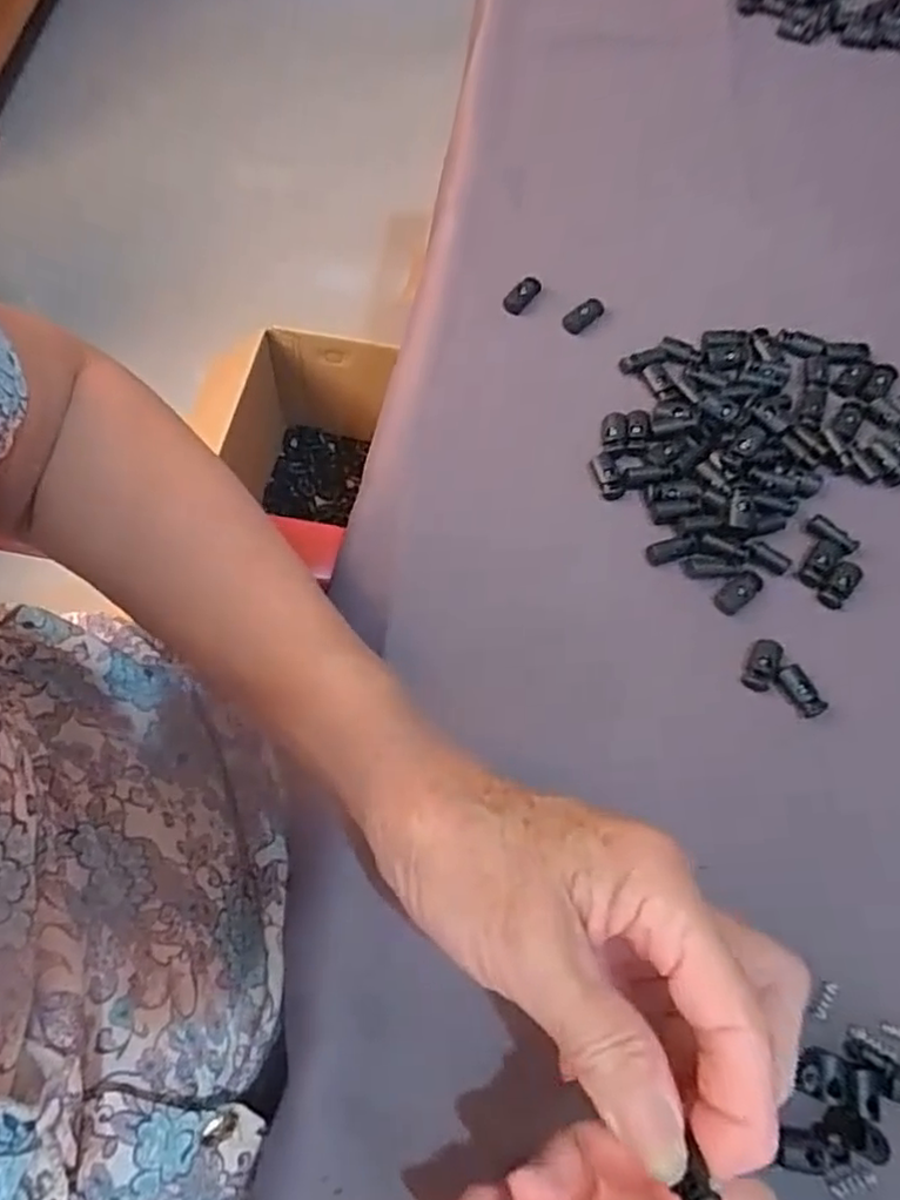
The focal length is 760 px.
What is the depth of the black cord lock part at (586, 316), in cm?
37.3
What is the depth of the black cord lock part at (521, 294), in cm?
37.9
